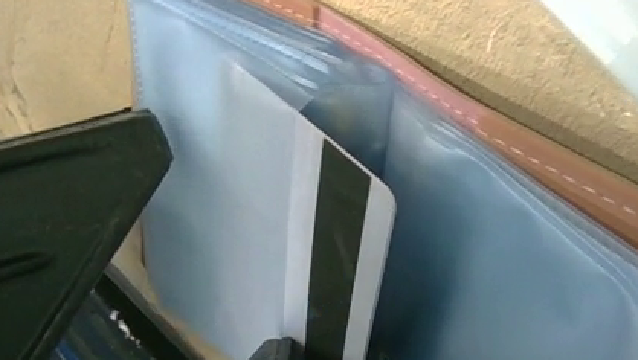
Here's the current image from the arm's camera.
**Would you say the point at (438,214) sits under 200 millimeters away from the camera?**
yes

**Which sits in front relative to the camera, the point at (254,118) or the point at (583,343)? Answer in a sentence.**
Weighing the point at (254,118) against the point at (583,343) for camera distance, the nearer is the point at (583,343).

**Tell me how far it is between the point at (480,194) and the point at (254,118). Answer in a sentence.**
Measured in 3D, the distance from the point at (480,194) to the point at (254,118) is 47 millimeters.

